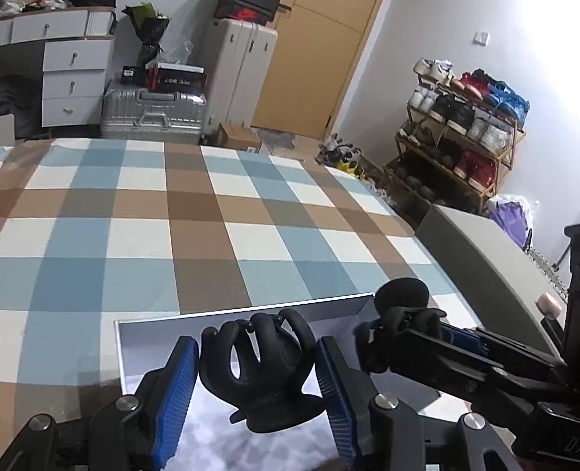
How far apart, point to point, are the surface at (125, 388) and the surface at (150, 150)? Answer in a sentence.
Taking depth into account, the surface at (125, 388) and the surface at (150, 150) are 41.3 cm apart.

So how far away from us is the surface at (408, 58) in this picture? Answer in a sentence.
The surface at (408, 58) lies at roughly 183.3 cm from the camera.

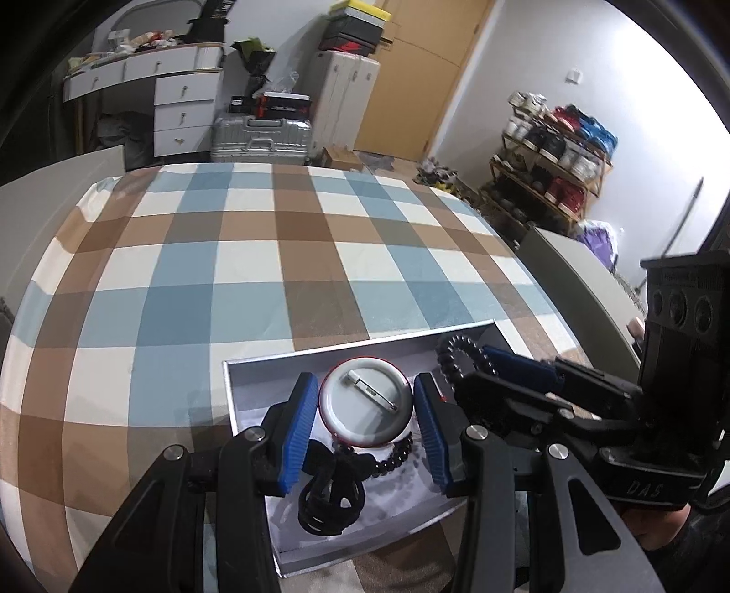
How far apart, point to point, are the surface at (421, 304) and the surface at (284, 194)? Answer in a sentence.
Taking depth into account, the surface at (421, 304) and the surface at (284, 194) are 23.7 cm apart.

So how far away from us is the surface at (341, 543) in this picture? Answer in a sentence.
The surface at (341, 543) lies at roughly 11.4 cm from the camera.

